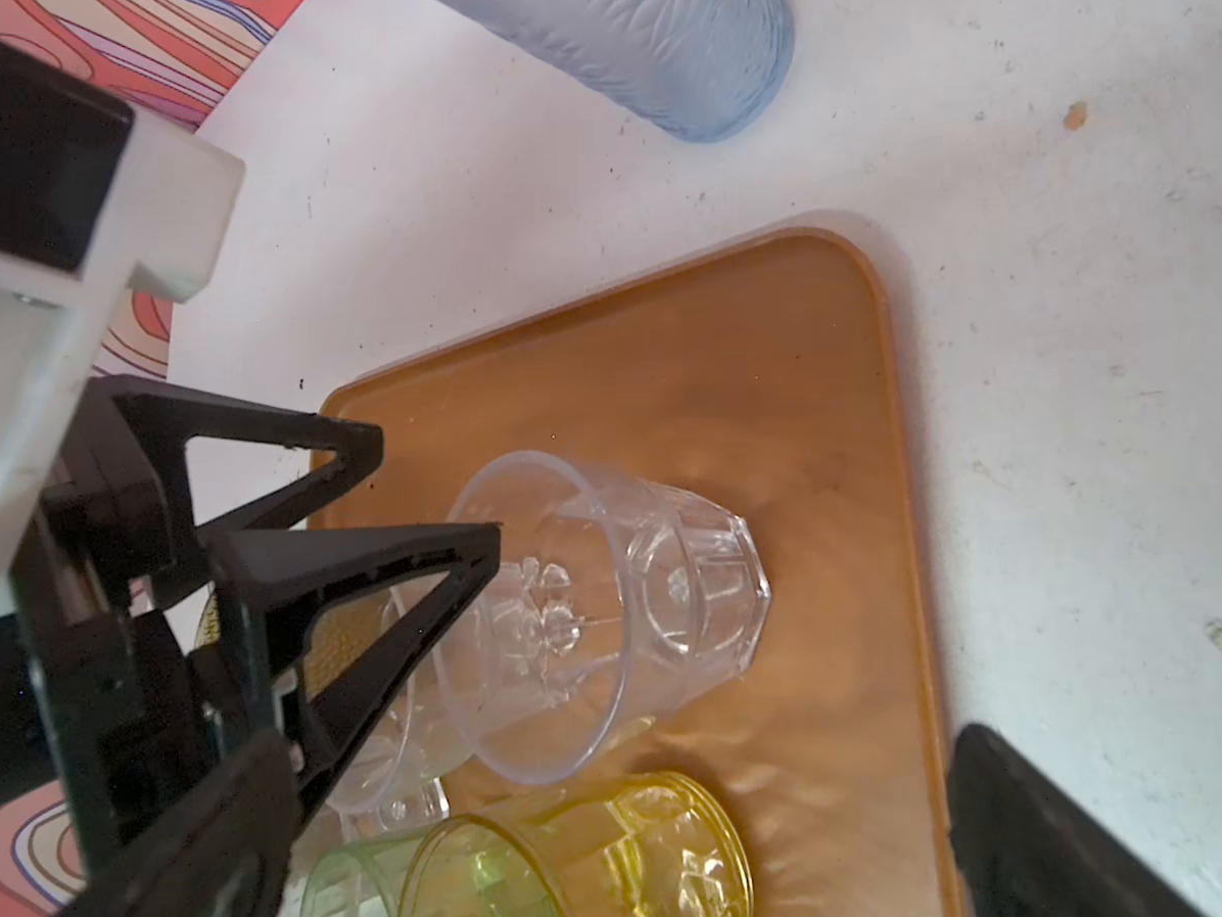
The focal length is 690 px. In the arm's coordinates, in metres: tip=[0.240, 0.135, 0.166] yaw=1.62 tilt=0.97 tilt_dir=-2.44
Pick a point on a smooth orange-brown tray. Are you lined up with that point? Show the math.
Smooth orange-brown tray: at (713, 377)
Spot straight below the gripper: (935, 653)
Error right in the image ≈ -0.073 m
Error up in the image ≈ 0.090 m
Image right, in the arm's axes = (cos(yaw), sin(yaw)) = (cos(1.62), sin(1.62)) = (-0.049, 0.999)
Image up, in the arm's axes = (-sin(yaw), cos(yaw)) = (-0.999, -0.049)
Move = error right × image right + error up × image up = -0.073 × (-0.049, 0.999) + 0.090 × (-0.999, -0.049) = (-0.086, -0.077) m
New position = tip + move = (0.240, 0.135) + (-0.086, -0.077) = (0.154, 0.058) m
Length of the move = √((-0.086)² + (-0.077)²) = 0.115 m
Lined up (within 0.02 m)? 0.115 ≥ 0.02, so no
